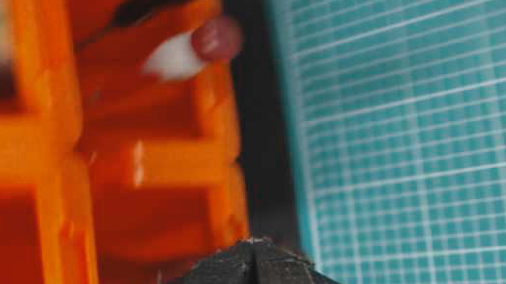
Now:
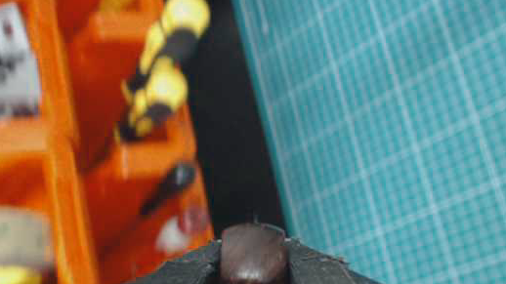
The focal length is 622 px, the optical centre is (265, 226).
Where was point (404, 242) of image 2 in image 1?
[432, 123]
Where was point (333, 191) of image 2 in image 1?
[345, 45]
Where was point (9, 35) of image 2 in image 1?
out of view
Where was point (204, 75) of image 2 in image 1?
out of view
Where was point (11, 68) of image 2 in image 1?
out of view
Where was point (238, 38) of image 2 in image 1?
out of view
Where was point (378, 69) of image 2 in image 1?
out of view
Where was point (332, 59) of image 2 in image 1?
out of view
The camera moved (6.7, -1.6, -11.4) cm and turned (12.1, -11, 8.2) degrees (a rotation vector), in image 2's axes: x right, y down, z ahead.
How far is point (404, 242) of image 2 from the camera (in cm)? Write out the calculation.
In image 1: (432, 123)
Lens distortion: small
Corrected for the turn = (432, 123) rotated by (-12.1, 11, -8.2) degrees = (556, 220)
Parallax in x = 556 - 404 = 152 px
Pixels from centre = 556 - 265 = 291 px
Depth = (focal length × move right - pixels from centre × move ahead) / parallax = (622 × 6.7 - 291 × (-11.4)) / 152 = (4167.4 - (-3317.4)) / 152 = 7484.8 / 152 = 49.2 cm
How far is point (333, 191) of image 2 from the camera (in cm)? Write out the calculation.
In image 1: (345, 45)
Lens distortion: small
Corrected for the turn = (345, 45) rotated by (-12.1, 11, -8.2) degrees = (447, 159)
Parallax in x = 447 - 333 = 114 px
Pixels from centre = 447 - 265 = 182 px
Depth = (focal length × move right - pixels from centre × move ahead) / parallax = (622 × 6.7 - 182 × (-11.4)) / 114 = (4167.4 - (-2074.8)) / 114 = 6242.2 / 114 = 54.8 cm
